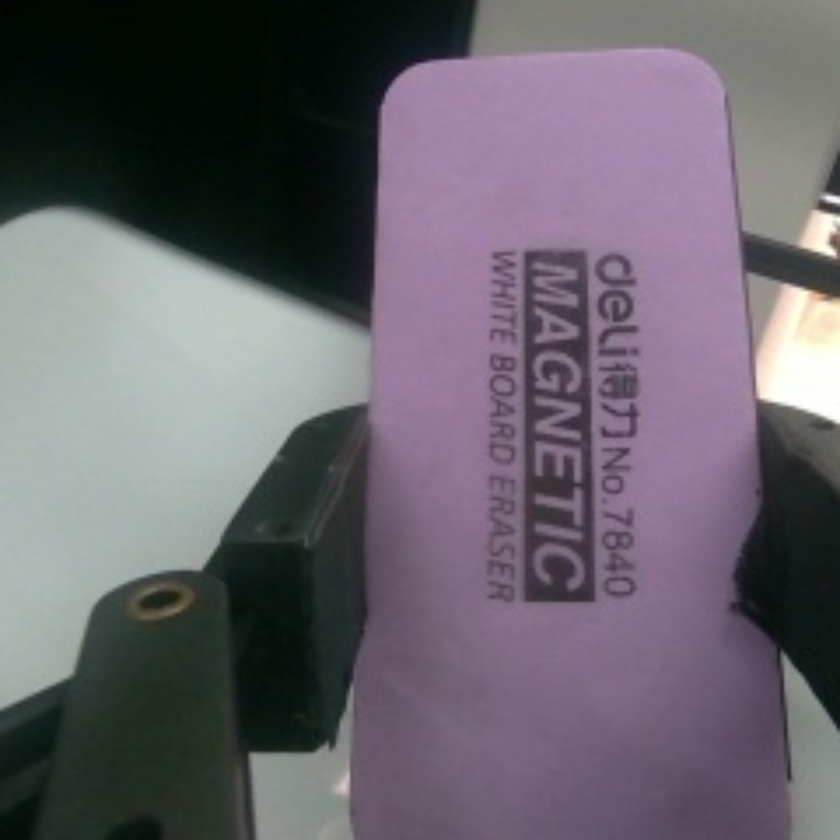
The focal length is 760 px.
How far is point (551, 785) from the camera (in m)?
0.086
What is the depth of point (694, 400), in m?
0.090
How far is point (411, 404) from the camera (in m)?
0.092
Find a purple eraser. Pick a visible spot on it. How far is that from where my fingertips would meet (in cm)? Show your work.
Where the fingertips would meet: at (552, 463), depth ≈ 11.2 cm
Purple eraser: at (568, 687), depth ≈ 8.7 cm
Forward = object depth - fingertip depth = 8.7 - 11.2 = -2.5 cm
Right of the fingertips ≈ 0.0 cm
Down from the fingertips ≈ 2.4 cm
Straight-line distance = √(forward² + right² + down²) = √((-2.5)² + 0.0² + 2.4²) = 3.5 cm
